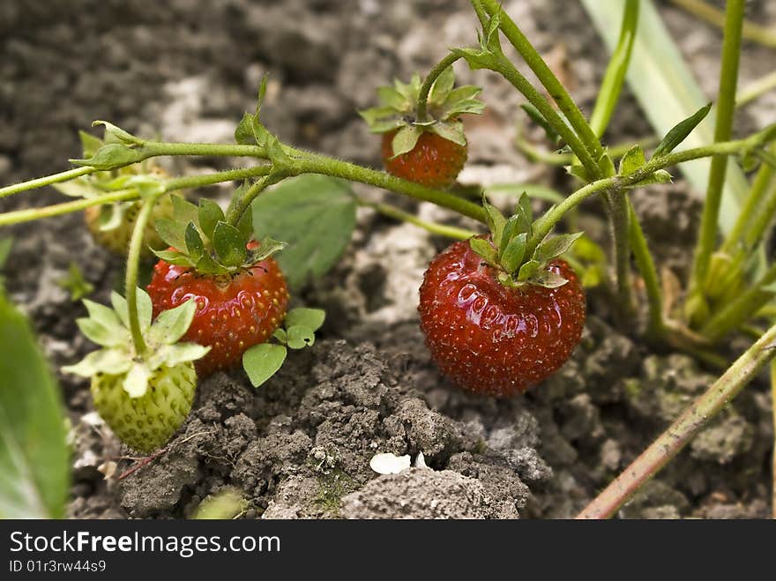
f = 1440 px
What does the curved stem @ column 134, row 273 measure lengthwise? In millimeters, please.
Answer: 28
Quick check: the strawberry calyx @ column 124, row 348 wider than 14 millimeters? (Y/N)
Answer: Y.
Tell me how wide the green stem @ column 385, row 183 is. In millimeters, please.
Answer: 3
